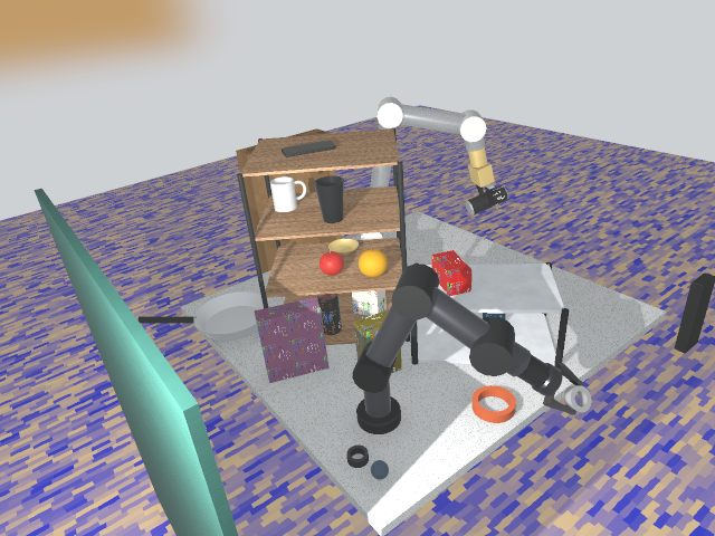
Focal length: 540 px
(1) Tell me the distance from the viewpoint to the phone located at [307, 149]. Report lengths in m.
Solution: 1.45
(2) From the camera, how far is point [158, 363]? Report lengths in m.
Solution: 0.75
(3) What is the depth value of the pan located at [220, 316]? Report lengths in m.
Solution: 1.77
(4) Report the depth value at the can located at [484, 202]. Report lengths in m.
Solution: 1.73
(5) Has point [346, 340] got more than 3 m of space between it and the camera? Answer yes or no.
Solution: no
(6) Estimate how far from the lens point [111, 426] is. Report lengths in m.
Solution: 2.48
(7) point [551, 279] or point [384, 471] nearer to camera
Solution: point [384, 471]
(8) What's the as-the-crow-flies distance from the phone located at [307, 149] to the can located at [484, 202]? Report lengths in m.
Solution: 0.62
